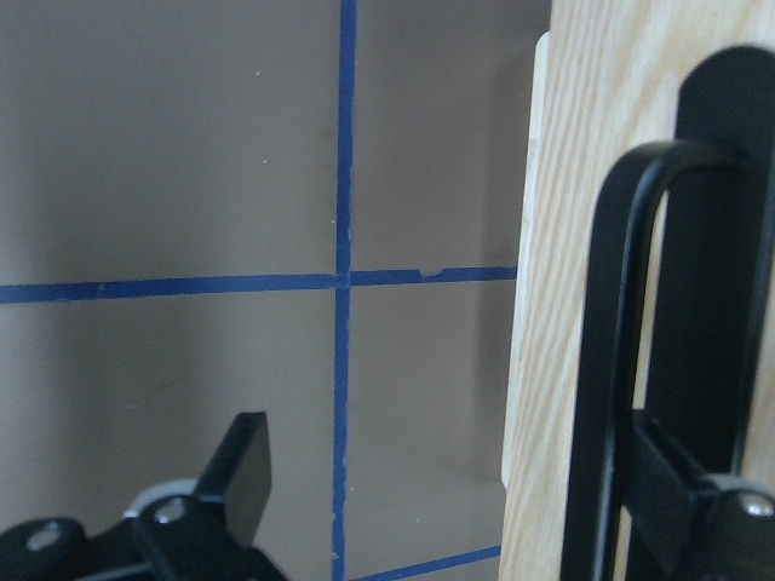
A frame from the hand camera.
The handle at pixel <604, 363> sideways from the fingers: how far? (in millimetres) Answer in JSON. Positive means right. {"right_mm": 36}
